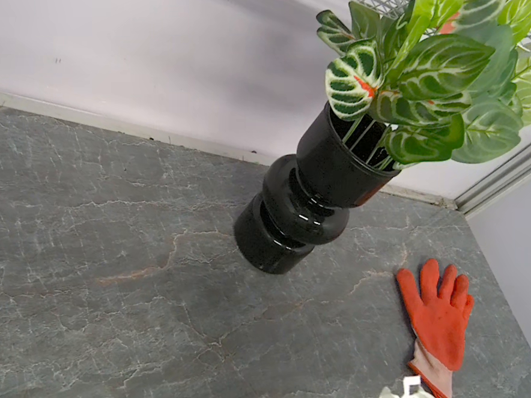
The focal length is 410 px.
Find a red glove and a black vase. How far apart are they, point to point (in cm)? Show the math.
Red glove: pixel (437, 310), depth ≈ 57.8 cm
Black vase: pixel (321, 180), depth ≈ 37.2 cm
Gap across the image ≈ 26.0 cm
Depth gap = 57.8 - 37.2 = 20.6 cm
Total distance = √(gap across the image² + depth gap²) = √(26.0² + 20.6²) = 33.2 cm
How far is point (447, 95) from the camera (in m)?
0.261
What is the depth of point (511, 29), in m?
0.279
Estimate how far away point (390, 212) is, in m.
0.673
